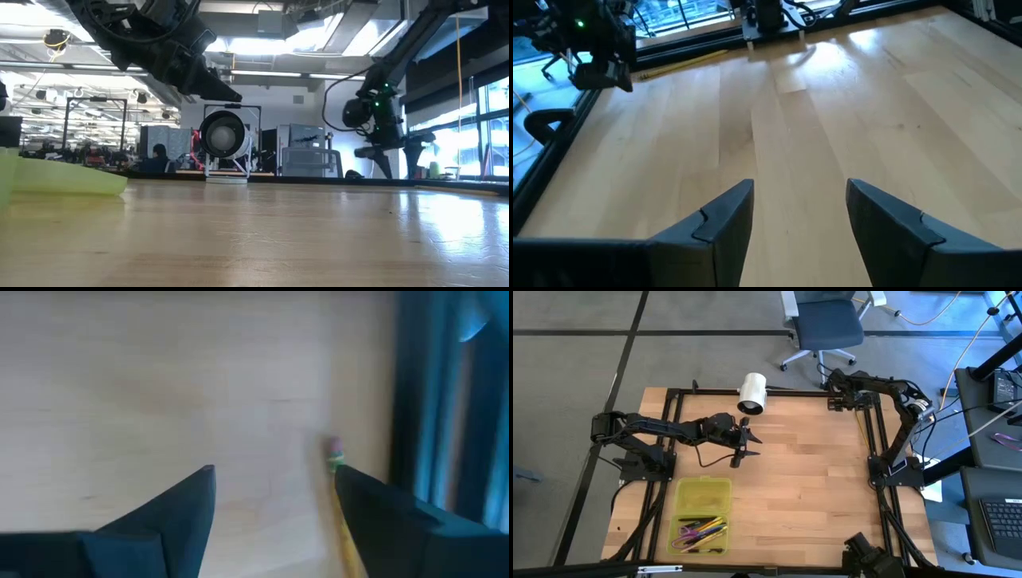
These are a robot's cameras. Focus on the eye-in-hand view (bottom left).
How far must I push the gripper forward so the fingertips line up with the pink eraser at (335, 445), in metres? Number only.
0.026
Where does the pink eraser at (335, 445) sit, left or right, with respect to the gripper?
right
